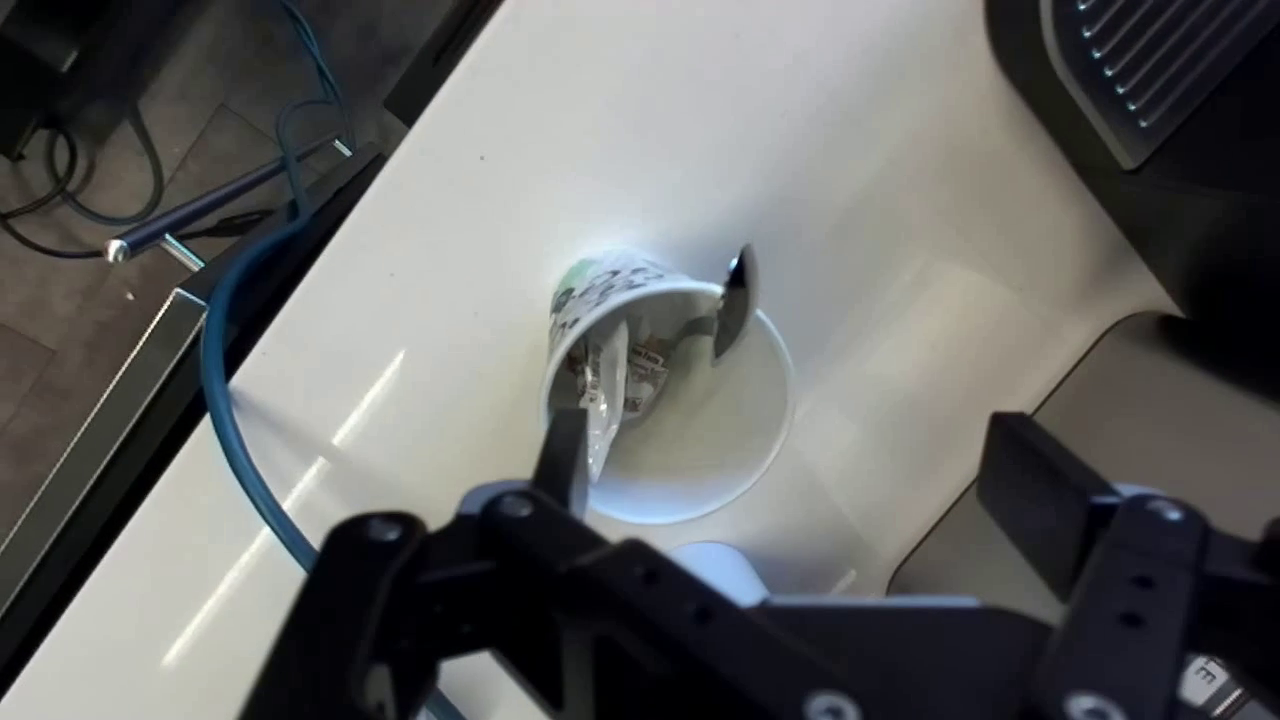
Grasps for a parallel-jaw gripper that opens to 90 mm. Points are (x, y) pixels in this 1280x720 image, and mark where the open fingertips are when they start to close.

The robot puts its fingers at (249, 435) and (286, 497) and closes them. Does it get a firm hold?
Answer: No

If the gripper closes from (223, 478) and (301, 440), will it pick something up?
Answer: Yes

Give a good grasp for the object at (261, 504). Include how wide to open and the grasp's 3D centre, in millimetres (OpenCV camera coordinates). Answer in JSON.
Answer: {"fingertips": [[233, 484], [303, 449]], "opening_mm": 35, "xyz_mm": [-171, 47, 333]}

